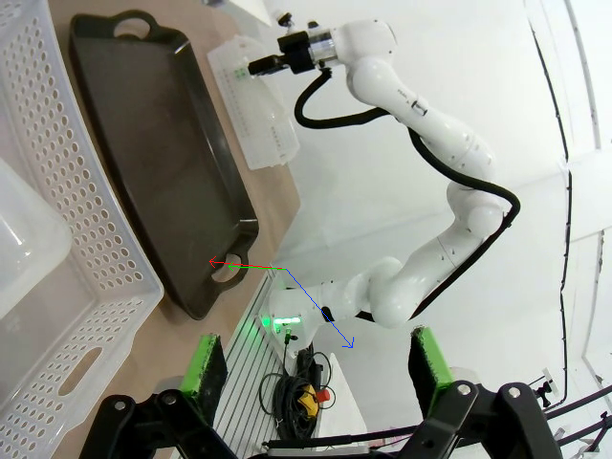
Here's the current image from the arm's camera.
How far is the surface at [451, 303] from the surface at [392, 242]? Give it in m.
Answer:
0.6 meters.
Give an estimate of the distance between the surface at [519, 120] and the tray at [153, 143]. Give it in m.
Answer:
1.7 meters.
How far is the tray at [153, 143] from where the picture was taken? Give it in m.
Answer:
0.4 meters.
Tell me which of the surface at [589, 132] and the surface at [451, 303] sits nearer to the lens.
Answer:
The surface at [589, 132].
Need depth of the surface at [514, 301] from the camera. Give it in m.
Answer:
1.9 meters.
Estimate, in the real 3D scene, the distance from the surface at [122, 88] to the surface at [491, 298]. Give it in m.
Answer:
2.2 meters.
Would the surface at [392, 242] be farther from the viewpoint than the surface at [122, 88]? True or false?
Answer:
True.
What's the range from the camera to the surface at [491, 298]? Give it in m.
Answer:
1.9 meters.
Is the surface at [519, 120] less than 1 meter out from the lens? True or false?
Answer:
False.
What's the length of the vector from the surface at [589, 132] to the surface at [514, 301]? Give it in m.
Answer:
1.1 meters.
